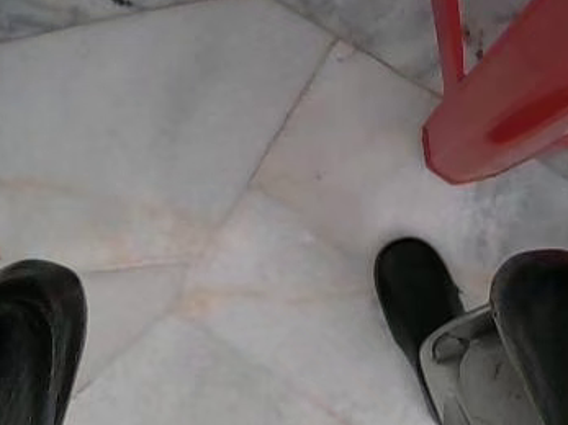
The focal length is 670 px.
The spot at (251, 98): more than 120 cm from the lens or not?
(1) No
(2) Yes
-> 1
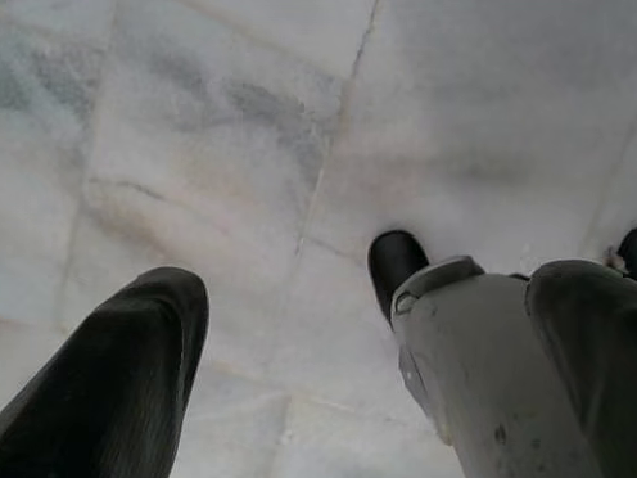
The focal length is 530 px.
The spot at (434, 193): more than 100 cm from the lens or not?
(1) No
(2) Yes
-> 1
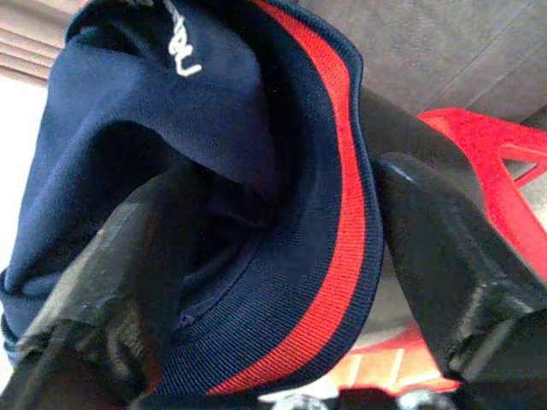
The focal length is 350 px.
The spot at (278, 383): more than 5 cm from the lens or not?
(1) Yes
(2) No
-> 1
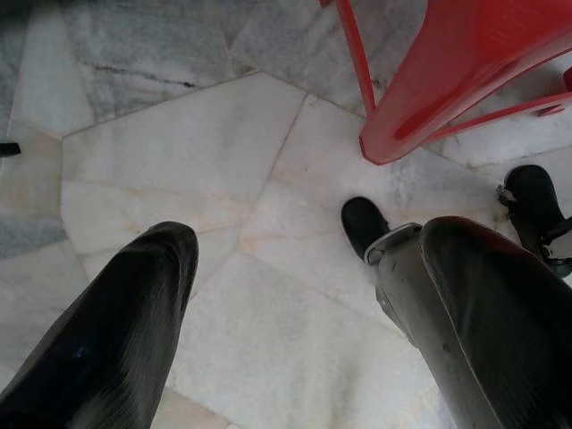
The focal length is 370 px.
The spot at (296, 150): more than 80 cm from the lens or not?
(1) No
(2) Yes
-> 1
